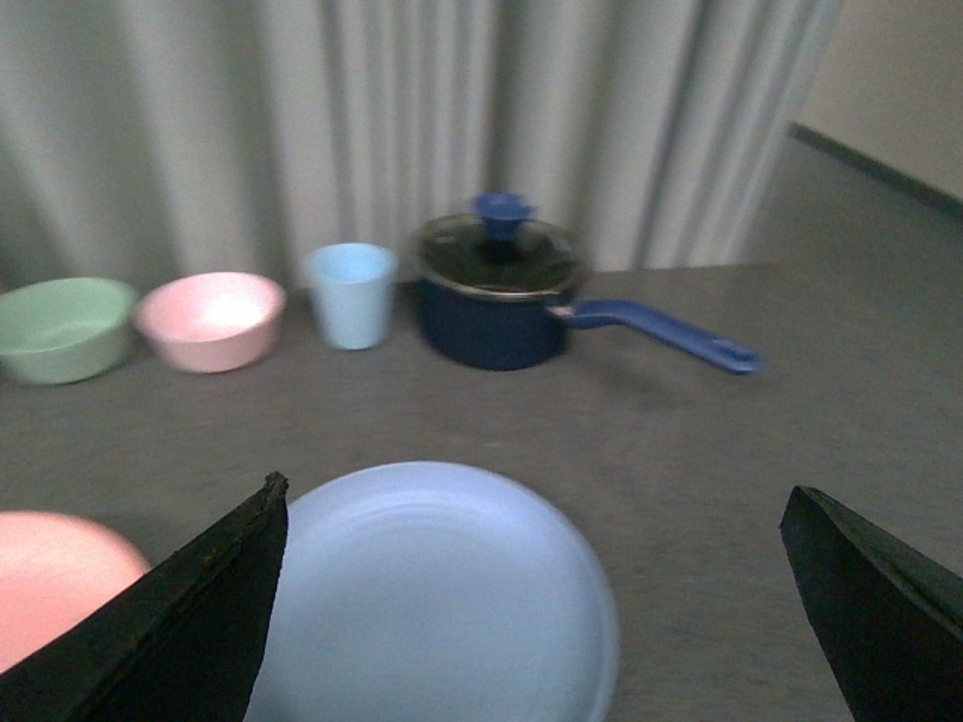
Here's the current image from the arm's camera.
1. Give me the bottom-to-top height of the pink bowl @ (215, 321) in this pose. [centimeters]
Approx. 4.0 cm
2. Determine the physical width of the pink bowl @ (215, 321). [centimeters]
Approx. 12.1 cm
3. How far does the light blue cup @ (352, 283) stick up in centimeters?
Approx. 7.8 cm
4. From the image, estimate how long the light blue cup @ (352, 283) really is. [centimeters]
Approx. 10.6 cm
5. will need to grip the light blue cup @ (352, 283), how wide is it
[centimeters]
Approx. 7.4 cm
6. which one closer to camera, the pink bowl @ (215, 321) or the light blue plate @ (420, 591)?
The light blue plate
